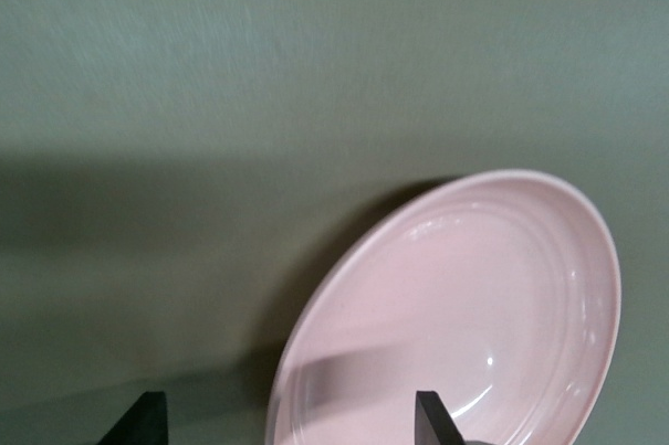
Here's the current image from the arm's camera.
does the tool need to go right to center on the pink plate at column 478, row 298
yes
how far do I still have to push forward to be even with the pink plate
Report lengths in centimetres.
5
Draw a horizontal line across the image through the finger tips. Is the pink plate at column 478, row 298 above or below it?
above
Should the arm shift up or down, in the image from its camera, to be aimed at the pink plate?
up
